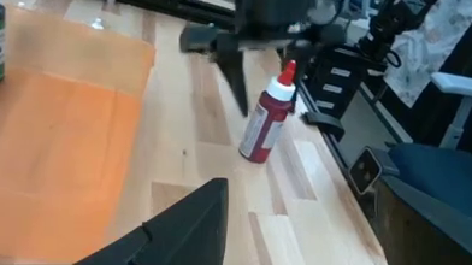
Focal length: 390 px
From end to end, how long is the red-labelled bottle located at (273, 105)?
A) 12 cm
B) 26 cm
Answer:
A
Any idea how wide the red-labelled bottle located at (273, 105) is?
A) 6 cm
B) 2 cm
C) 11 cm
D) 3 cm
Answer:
D
